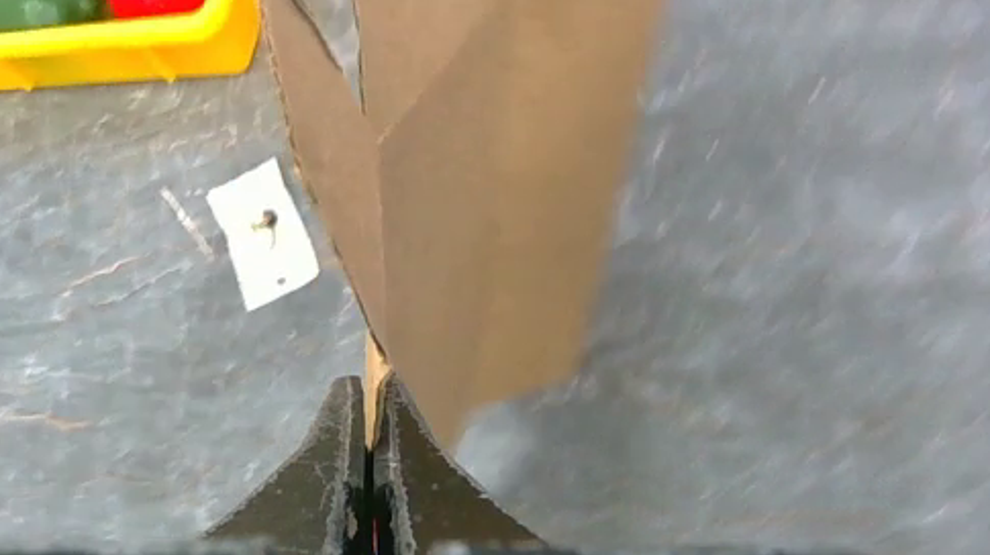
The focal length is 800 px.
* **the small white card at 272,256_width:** 4.5 centimeters
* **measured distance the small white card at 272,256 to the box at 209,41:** 13.9 centimeters
